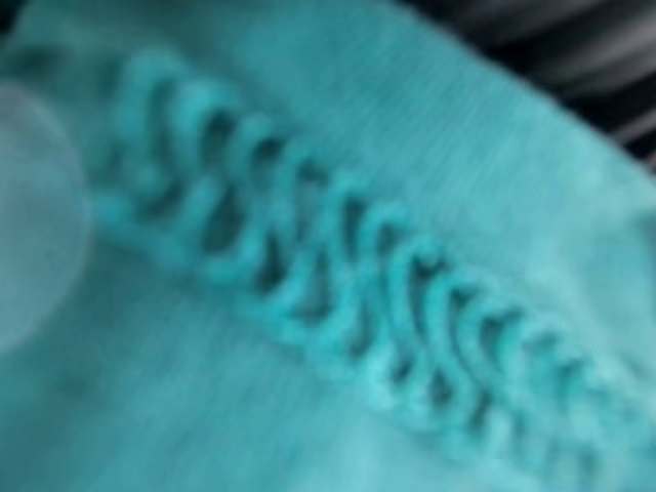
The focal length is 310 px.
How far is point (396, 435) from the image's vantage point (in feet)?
0.284

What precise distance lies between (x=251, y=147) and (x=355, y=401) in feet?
0.243

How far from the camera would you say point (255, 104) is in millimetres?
82

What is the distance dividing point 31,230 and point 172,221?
0.094 ft

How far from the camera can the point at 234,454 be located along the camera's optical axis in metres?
0.073

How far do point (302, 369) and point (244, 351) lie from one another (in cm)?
1.6

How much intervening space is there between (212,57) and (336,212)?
50mm

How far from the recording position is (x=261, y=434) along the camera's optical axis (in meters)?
0.076

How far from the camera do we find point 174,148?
7.5 cm

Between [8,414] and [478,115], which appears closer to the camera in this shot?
[8,414]

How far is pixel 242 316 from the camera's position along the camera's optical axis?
79mm

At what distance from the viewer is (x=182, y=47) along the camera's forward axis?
7.8cm

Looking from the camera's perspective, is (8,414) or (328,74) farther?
(328,74)

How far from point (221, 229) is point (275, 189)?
0.056ft

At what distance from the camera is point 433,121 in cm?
9.1

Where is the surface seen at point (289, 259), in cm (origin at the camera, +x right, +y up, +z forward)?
(-1.2, -0.1, 8.1)

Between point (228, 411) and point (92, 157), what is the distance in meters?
0.067

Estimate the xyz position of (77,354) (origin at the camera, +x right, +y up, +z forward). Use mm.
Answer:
(-57, -22, 68)

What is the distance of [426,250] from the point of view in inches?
3.49

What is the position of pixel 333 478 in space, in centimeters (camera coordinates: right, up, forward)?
(-0.1, -5.6, 7.9)
